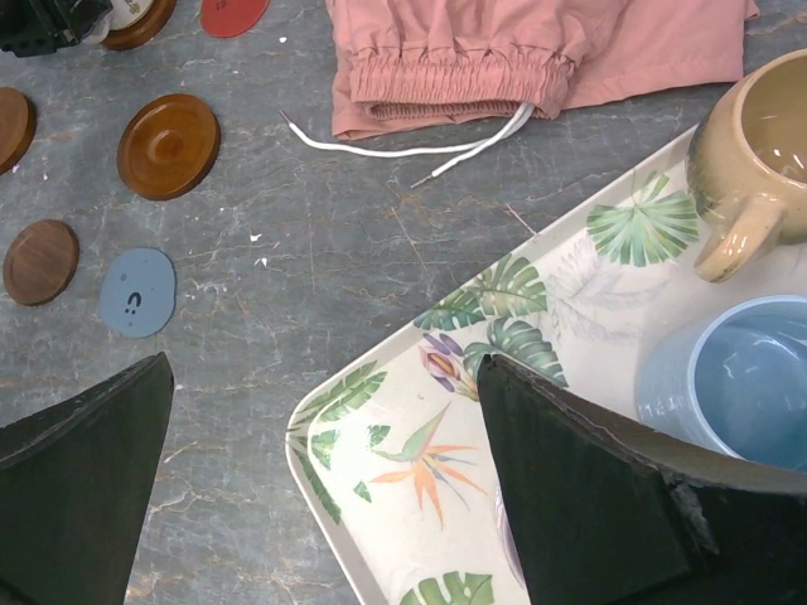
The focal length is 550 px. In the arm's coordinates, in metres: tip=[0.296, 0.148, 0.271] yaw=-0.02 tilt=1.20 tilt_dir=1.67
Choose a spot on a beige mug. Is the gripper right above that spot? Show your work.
Beige mug: at (778, 141)
Spot straight below the gripper: (437, 428)
Gap right in the picture ≈ 0.226 m
Gap up in the picture ≈ 0.168 m
Picture right, in the arm's axes = (cos(yaw), sin(yaw)) = (cos(-0.02), sin(-0.02)) = (1.000, -0.020)
Picture up, in the arm's axes = (-sin(yaw), cos(yaw)) = (0.020, 1.000)
Move = gap right · picture right + gap up · picture up = 0.226 · (1.000, -0.020) + 0.168 · (0.020, 1.000) = (0.229, 0.163) m
Target = tip + move = (0.296, 0.148) + (0.229, 0.163) = (0.525, 0.311) m
Length of the move = √(0.229² + 0.163²) = 0.281 m
Lined up (within 0.02 m)? 0.281 ≥ 0.02, so no
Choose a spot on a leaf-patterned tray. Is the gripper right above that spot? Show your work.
Leaf-patterned tray: at (570, 308)
Spot straight below the gripper: (437, 428)
Gap right in the picture ≈ 0.096 m
Gap up in the picture ≈ 0.078 m
Picture right, in the arm's axes = (cos(yaw), sin(yaw)) = (cos(-0.02), sin(-0.02)) = (1.000, -0.020)
Picture up, in the arm's axes = (-sin(yaw), cos(yaw)) = (0.020, 1.000)
Move = gap right · picture right + gap up · picture up = 0.096 · (1.000, -0.020) + 0.078 · (0.020, 1.000) = (0.098, 0.076) m
Target = tip + move = (0.296, 0.148) + (0.098, 0.076) = (0.394, 0.224) m
Length of the move = √(0.098² + 0.076²) = 0.124 m
Lined up (within 0.02 m)? 0.124 ≥ 0.02, so no
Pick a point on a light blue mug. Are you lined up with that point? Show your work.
Light blue mug: at (753, 377)
Spot straight below the gripper: (437, 428)
Gap right in the picture ≈ 0.194 m
Gap up in the picture ≈ 0.024 m
Picture right, in the arm's axes = (cos(yaw), sin(yaw)) = (cos(-0.02), sin(-0.02)) = (1.000, -0.020)
Picture up, in the arm's axes = (-sin(yaw), cos(yaw)) = (0.020, 1.000)
Move = gap right · picture right + gap up · picture up = 0.194 · (1.000, -0.020) + 0.024 · (0.020, 1.000) = (0.194, 0.020) m
Target = tip + move = (0.296, 0.148) + (0.194, 0.020) = (0.490, 0.168) m
Length of the move = √(0.194² + 0.020²) = 0.195 m
Lined up (within 0.02 m)? 0.195 ≥ 0.02, so no
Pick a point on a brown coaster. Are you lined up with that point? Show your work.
Brown coaster: at (169, 141)
Spot straight below the gripper: (437, 428)
Gap right in the picture ≈ -0.238 m
Gap up in the picture ≈ 0.274 m
Picture right, in the arm's axes = (cos(yaw), sin(yaw)) = (cos(-0.02), sin(-0.02)) = (1.000, -0.020)
Picture up, in the arm's axes = (-sin(yaw), cos(yaw)) = (0.020, 1.000)
Move = gap right · picture right + gap up · picture up = -0.238 · (1.000, -0.020) + 0.274 · (0.020, 1.000) = (-0.233, 0.279) m
Target = tip + move = (0.296, 0.148) + (-0.233, 0.279) = (0.063, 0.427) m
Length of the move = √((-0.233)² + 0.279²) = 0.363 m
Lined up (within 0.02 m)? 0.363 ≥ 0.02, so no
